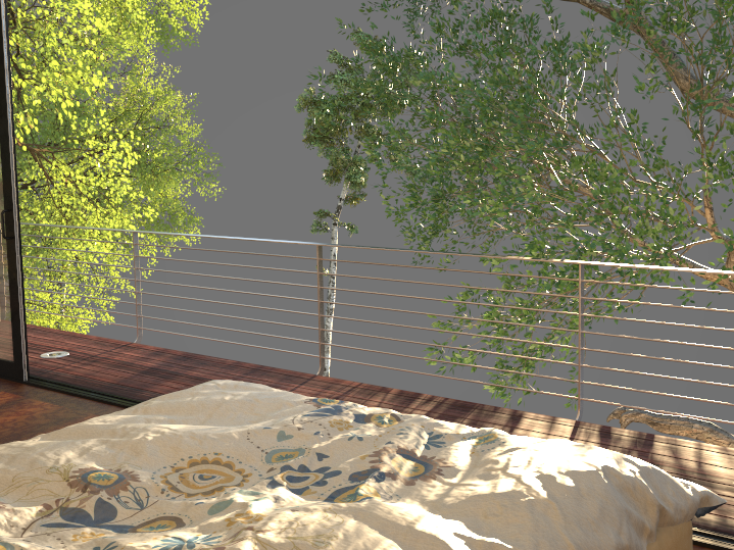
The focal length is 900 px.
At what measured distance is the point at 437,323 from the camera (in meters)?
9.11

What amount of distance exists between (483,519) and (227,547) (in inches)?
20.5

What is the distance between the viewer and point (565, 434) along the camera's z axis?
4.11m

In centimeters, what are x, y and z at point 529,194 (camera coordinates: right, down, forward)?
(127, -63, 697)

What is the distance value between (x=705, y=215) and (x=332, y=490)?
7553mm

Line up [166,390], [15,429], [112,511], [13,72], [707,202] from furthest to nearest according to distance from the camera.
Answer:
[13,72] > [707,202] > [166,390] > [15,429] > [112,511]

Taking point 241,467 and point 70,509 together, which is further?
point 241,467

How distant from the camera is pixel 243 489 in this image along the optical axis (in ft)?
6.77

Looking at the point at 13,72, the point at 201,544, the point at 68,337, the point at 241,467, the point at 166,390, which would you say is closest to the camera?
the point at 201,544

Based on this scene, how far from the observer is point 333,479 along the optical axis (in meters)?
2.09

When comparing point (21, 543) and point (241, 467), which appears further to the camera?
point (241, 467)

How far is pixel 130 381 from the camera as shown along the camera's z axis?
209 inches

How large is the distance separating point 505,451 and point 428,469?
7.6 inches

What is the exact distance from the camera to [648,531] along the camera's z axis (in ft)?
6.41

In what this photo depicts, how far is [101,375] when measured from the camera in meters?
5.46

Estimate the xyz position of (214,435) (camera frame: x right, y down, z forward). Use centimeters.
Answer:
(-38, 40, 234)

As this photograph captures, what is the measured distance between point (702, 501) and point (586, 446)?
1.03 feet

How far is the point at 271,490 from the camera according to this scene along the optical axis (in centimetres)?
205

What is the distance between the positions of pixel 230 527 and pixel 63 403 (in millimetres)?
3411

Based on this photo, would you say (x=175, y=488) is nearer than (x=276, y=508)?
No

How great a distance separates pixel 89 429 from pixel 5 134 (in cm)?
321

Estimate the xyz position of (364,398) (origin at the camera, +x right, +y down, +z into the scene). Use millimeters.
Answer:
(-7, 649, 4796)

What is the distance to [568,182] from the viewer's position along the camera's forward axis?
36.1 feet
